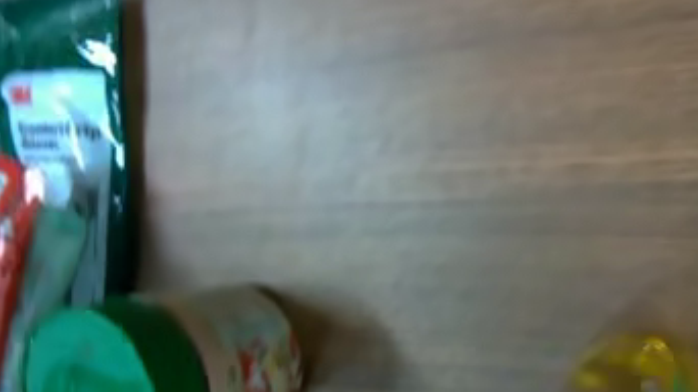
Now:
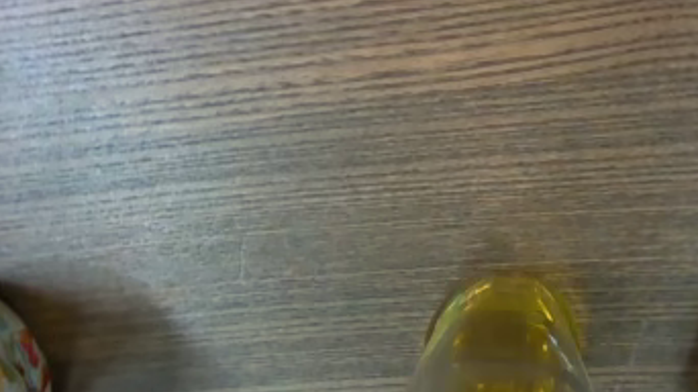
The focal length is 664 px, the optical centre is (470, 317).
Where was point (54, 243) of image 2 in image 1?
[319, 272]
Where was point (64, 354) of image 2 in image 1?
[313, 352]
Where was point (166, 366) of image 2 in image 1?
[383, 372]
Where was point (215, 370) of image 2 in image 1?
[418, 381]
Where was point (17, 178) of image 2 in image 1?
[302, 223]
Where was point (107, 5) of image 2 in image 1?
[380, 105]
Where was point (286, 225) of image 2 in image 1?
[486, 276]
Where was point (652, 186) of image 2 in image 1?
out of view
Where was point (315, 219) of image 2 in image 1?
[509, 274]
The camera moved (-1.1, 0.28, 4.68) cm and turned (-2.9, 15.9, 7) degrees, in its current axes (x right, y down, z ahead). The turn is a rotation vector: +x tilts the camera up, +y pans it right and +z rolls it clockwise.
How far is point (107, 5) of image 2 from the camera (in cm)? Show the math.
Same point in image 1: (380, 105)
Lens distortion: small
Without the rotation = (380, 105) rotated by (2.9, -15.9, -7) degrees = (145, 73)
Parallax in y = 73 - 5 = 68 px
Pixels from centre = 73 - 317 = -244 px
Depth = (focal length * move down - pixels from centre * move ahead) / parallax = (664 * 0.28 - (-244) * 4.68) / 68 = (185.92 - (-1141.92)) / 68 = 1327.84 / 68 = 19.5 cm
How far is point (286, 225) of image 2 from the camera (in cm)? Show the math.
Same point in image 1: (486, 276)
Lens distortion: small
Without the rotation = (486, 276) rotated by (2.9, -15.9, -7) degrees = (291, 250)
Parallax in y = 250 - 225 = 25 px
Pixels from centre = 250 - 317 = -67 px
Depth = (focal length * move down - pixels from centre * move ahead) / parallax = (664 * 0.28 - (-67) * 4.68) / 25 = (185.92 - (-313.56)) / 25 = 499.48 / 25 = 20.0 cm
